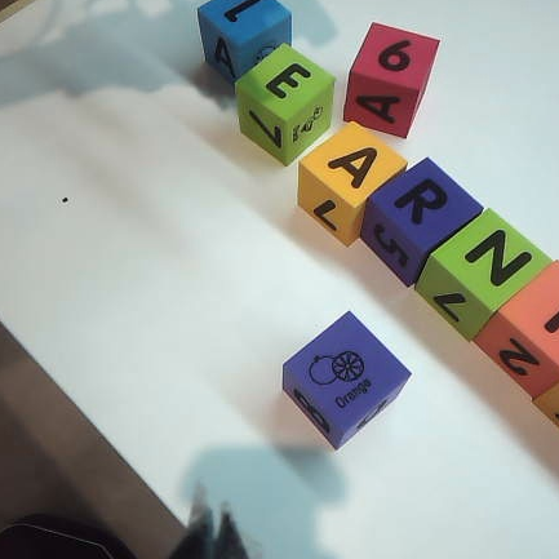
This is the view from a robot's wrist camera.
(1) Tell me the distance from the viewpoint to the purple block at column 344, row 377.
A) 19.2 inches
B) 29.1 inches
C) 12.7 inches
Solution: C) 12.7 inches
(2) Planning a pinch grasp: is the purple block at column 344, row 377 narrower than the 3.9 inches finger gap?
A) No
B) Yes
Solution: B) Yes
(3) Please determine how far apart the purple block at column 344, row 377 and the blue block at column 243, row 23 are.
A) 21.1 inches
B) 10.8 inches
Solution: B) 10.8 inches
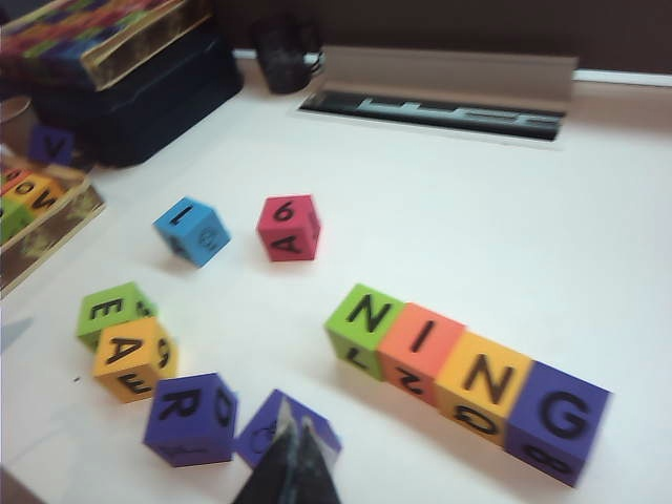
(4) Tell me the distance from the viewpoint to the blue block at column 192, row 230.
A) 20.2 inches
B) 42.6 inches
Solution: A) 20.2 inches
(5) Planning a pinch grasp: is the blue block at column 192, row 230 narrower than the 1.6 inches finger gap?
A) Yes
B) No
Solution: B) No
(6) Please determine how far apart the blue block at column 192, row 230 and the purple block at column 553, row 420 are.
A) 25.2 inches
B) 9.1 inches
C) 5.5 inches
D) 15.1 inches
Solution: D) 15.1 inches
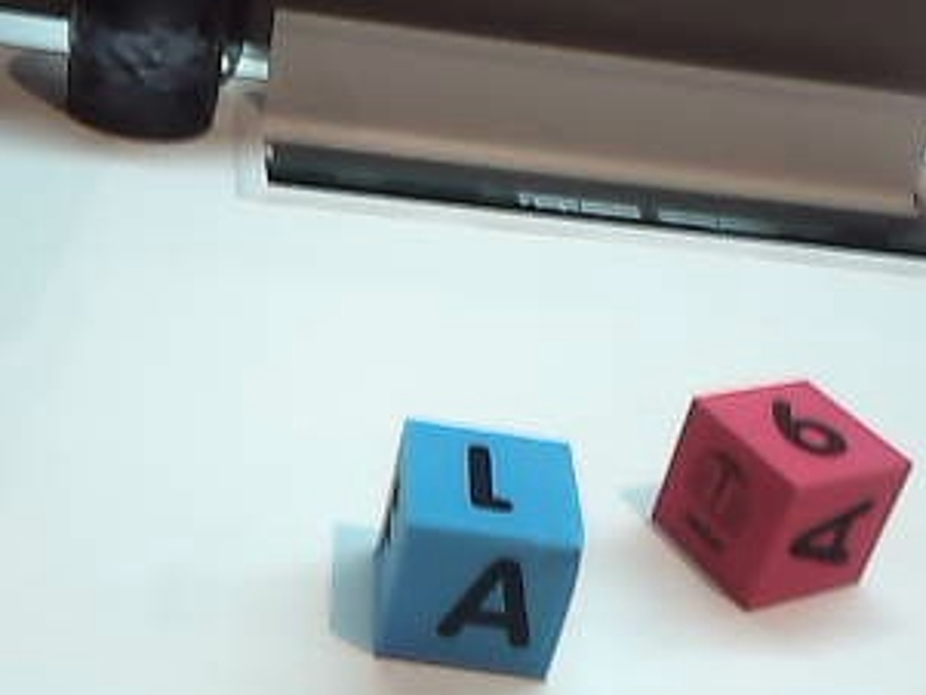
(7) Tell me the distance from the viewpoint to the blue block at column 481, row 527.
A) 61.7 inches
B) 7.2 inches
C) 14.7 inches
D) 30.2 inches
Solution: C) 14.7 inches
